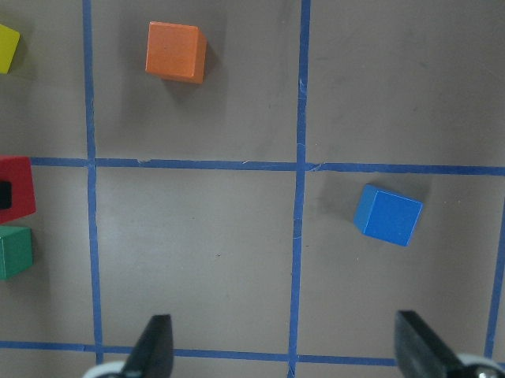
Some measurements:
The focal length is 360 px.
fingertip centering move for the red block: Left 207 millimetres and up 63 millimetres.
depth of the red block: 295 millimetres.
